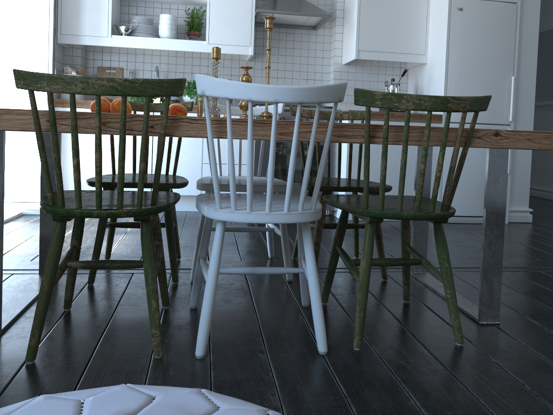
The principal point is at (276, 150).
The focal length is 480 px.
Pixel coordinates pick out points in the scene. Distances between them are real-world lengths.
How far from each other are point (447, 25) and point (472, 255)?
6.27 ft

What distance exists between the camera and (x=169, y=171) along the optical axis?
386 cm

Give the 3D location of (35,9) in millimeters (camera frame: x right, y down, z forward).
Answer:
(-6333, -3695, 12491)

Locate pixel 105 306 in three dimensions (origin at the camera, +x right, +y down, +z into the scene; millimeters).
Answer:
(-646, 587, 1798)

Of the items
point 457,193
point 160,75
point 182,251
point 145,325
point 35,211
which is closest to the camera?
point 145,325

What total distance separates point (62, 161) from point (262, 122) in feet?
9.21

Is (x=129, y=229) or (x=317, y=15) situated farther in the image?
(x=317, y=15)

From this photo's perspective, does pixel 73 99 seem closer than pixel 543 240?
Yes

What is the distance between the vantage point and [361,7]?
13.2 ft

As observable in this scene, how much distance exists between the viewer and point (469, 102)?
58.8 inches

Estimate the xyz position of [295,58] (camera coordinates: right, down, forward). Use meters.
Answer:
(0.18, -0.87, 4.48)

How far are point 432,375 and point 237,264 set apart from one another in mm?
1227

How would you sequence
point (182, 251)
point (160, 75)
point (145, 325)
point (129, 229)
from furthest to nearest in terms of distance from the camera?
point (160, 75)
point (129, 229)
point (182, 251)
point (145, 325)

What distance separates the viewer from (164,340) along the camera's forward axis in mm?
1521

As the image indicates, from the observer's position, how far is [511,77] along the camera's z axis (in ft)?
12.8

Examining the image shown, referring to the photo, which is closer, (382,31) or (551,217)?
(382,31)

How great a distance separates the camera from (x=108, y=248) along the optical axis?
2399mm

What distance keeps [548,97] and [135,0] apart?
4.88 metres

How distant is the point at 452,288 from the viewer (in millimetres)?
1586

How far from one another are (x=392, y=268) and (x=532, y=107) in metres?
2.41

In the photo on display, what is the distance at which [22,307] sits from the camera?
1.72 m

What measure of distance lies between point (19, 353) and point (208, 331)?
558 millimetres

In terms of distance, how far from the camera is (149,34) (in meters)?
4.02
